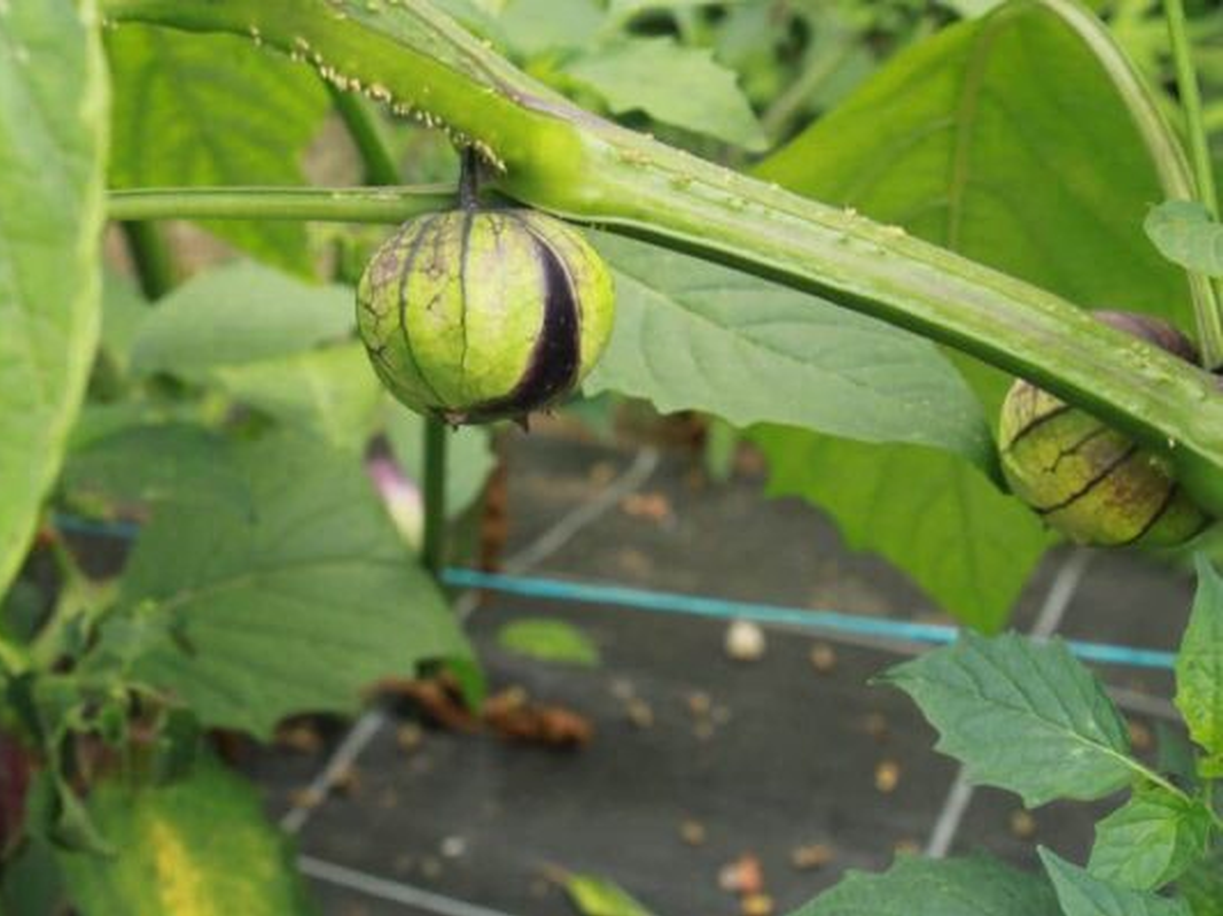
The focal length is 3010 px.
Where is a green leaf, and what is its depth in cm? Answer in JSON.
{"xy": [779, 359], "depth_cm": 50.9}
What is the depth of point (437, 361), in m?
0.42
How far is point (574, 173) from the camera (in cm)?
42.4
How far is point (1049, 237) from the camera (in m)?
0.60
